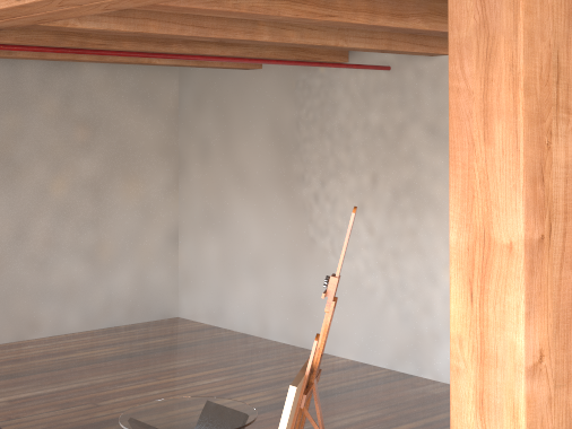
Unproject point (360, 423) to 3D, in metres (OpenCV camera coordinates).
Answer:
(0.61, 1.71, 8.44)

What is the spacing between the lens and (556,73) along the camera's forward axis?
303 cm

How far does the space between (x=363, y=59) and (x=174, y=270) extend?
427cm

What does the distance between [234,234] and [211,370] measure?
2.29 metres

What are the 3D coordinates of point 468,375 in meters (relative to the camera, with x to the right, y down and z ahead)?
(0.57, 0.50, 3.17)

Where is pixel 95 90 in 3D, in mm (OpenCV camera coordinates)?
(-2312, -1504, 12168)

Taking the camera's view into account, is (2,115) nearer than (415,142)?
No

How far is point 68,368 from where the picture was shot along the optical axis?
34.3 ft

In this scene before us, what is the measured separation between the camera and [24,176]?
38.3ft

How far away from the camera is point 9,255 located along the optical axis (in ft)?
38.2

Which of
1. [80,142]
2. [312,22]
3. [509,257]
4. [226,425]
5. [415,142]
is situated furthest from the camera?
[80,142]

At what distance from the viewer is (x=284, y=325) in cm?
1154

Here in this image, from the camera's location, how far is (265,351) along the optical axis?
1113 cm

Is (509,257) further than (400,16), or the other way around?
(400,16)

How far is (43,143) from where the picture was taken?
11.8 metres

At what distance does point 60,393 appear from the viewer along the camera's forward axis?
9520mm

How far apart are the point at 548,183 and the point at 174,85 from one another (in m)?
10.2

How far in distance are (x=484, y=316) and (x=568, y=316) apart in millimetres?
269

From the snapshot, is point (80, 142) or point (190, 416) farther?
point (80, 142)

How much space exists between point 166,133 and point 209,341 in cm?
281

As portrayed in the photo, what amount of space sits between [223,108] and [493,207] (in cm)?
936

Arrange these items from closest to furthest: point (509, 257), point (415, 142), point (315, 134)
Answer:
1. point (509, 257)
2. point (415, 142)
3. point (315, 134)

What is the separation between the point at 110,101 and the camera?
1230 centimetres
